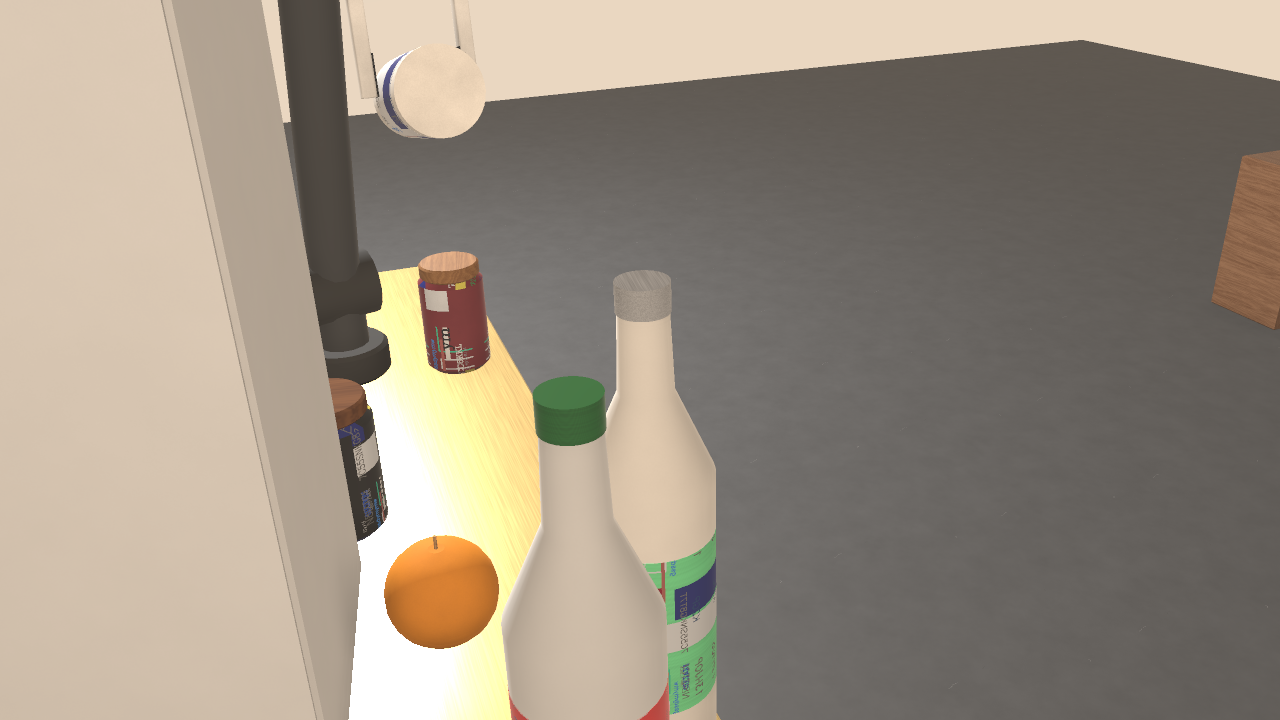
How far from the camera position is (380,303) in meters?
1.124

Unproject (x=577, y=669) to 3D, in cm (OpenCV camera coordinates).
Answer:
(-2.7, 13.2, 45.8)

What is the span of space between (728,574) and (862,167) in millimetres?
2532

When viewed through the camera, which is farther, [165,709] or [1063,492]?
[1063,492]

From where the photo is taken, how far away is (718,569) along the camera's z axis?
1.805 meters

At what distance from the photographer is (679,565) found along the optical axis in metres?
0.589

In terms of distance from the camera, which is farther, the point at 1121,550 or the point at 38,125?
the point at 1121,550

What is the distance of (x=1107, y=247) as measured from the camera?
10.287 ft

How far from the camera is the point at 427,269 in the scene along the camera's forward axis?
1101 mm

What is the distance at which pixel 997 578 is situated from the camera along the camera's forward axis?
69.25 inches

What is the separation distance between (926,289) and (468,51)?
2.279 m

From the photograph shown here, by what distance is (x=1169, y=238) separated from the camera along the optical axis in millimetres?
3187

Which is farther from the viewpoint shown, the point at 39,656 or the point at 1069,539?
the point at 1069,539

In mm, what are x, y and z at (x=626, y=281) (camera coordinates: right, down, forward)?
(-7, -41, 553)

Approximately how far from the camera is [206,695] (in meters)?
0.578

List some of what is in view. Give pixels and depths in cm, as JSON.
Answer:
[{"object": "jar", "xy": [453, 312], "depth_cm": 111.0}]

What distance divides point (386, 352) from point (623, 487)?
637 mm

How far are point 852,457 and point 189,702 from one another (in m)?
1.677
